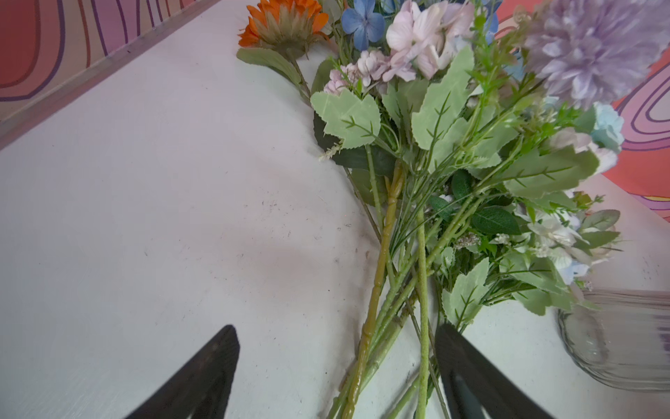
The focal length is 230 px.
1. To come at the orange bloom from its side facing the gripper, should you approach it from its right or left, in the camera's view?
right
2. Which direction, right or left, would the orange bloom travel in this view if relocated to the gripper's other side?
right
